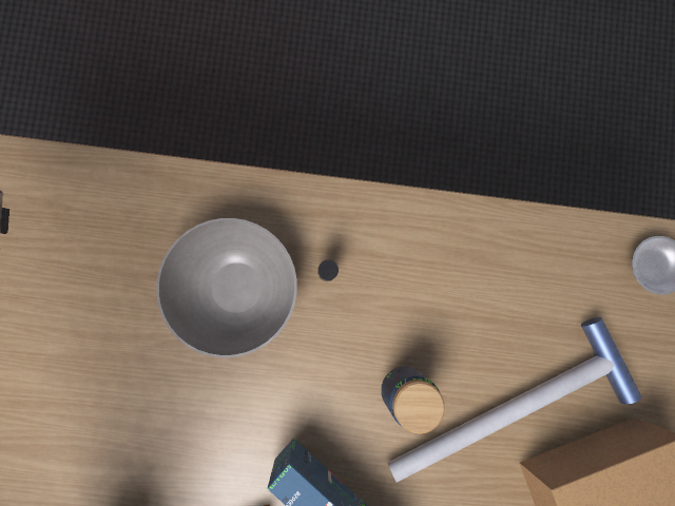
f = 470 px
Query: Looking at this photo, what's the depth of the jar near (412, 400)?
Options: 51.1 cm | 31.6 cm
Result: 51.1 cm
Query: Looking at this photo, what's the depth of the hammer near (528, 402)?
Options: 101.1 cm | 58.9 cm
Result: 58.9 cm
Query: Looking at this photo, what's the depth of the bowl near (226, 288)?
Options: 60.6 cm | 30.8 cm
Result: 60.6 cm
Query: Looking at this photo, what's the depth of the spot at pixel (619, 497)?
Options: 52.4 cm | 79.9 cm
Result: 52.4 cm
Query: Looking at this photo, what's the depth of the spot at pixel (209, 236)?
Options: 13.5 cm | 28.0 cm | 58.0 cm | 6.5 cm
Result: 58.0 cm
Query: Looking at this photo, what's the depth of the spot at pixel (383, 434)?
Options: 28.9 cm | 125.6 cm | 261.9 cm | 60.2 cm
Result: 60.2 cm
